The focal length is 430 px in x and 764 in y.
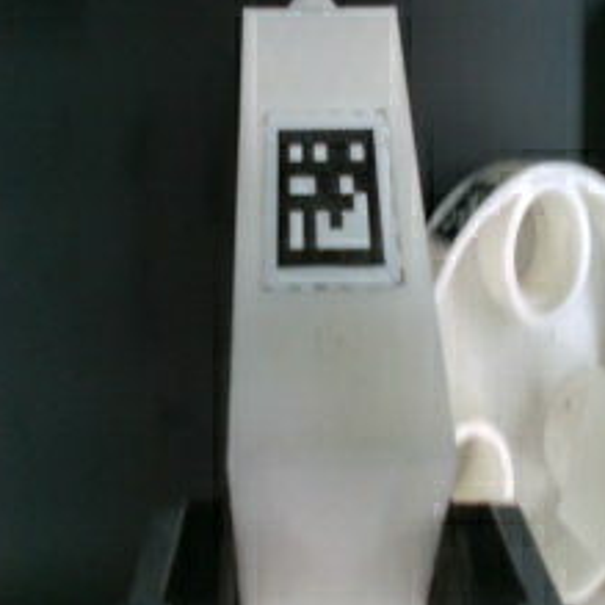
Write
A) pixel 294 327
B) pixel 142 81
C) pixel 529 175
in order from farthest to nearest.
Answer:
pixel 142 81, pixel 529 175, pixel 294 327

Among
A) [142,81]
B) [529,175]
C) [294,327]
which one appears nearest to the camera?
[294,327]

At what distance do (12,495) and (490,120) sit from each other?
217 mm

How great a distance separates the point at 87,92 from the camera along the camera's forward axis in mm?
170

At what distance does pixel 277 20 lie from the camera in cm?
9.5

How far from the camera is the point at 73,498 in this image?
0.184 metres

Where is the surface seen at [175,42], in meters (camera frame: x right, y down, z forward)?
(-0.050, -0.057, 0.171)

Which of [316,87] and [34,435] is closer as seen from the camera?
[316,87]

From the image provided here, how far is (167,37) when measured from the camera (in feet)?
0.559

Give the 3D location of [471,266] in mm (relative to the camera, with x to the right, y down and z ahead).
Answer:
(69, -8, 178)

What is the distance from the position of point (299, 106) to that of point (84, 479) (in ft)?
0.481

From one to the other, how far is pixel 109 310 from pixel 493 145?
162mm

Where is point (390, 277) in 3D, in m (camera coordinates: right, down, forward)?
(0.015, -0.002, 0.076)

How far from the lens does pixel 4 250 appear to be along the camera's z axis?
0.570 ft

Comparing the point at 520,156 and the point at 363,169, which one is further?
the point at 520,156

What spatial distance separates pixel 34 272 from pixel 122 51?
0.061 meters

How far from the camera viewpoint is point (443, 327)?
17.9cm

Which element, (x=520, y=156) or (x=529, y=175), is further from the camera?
(x=520, y=156)

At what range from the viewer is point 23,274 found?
0.175 m

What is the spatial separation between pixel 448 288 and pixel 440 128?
1.47 inches

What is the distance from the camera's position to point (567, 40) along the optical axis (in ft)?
0.589

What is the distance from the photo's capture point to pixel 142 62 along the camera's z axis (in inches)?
6.72

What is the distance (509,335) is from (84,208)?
6.90 inches
